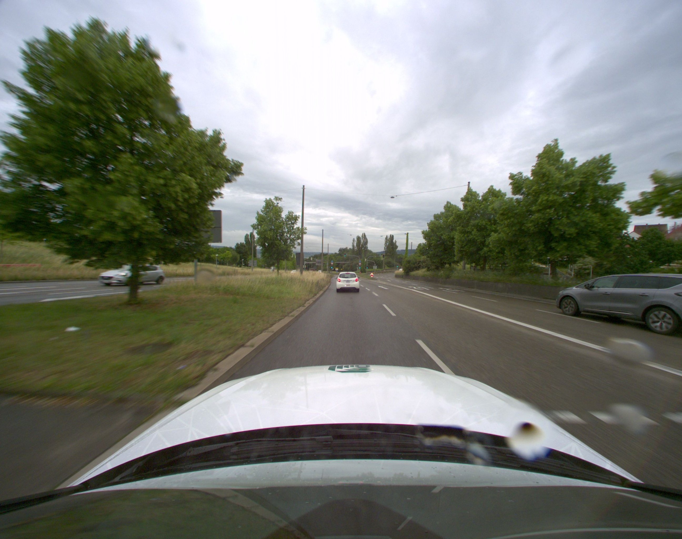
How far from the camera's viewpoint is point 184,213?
7.87 metres

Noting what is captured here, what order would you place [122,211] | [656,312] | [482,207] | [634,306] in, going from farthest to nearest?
1. [482,207]
2. [634,306]
3. [656,312]
4. [122,211]

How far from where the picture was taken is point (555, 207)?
580 inches

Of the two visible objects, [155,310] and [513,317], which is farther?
[513,317]

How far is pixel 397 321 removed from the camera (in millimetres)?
7567

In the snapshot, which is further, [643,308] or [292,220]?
[292,220]

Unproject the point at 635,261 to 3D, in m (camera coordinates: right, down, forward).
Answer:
(46.09, -0.97, 40.57)

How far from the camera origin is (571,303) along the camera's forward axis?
9.70 m

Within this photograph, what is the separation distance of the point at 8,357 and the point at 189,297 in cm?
717

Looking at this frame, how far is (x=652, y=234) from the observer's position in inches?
2257

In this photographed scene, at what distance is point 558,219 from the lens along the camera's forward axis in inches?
591

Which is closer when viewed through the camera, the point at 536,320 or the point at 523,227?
the point at 536,320

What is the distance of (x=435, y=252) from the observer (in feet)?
117

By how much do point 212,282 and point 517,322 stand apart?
1337 cm

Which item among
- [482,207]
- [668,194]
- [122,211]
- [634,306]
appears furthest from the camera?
[482,207]

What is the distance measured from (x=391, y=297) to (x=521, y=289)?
1029 cm

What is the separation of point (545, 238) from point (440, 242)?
72.2ft

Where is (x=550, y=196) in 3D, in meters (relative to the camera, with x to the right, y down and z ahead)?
(11.64, -4.02, 14.49)

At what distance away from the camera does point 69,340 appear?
14.8ft

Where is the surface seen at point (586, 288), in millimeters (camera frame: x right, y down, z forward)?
(8767, 720, 9291)

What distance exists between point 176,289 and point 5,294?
6239mm

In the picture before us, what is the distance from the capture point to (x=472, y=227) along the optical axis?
81.7ft

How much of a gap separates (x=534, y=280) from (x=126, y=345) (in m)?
20.6
